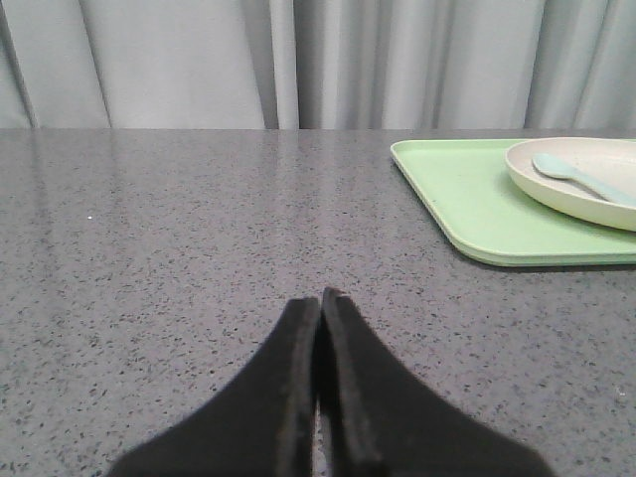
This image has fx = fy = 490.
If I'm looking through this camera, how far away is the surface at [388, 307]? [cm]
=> The camera is 27.7 centimetres from the surface at [388, 307].
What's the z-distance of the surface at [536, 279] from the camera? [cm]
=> It's 30.8 centimetres away.
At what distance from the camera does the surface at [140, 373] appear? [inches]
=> About 8.9 inches from the camera.
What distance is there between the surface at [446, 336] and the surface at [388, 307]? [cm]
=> It comes to 3.7 centimetres.
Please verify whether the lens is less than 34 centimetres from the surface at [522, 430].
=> Yes
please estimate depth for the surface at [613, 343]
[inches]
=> 9.9 inches, roughly.
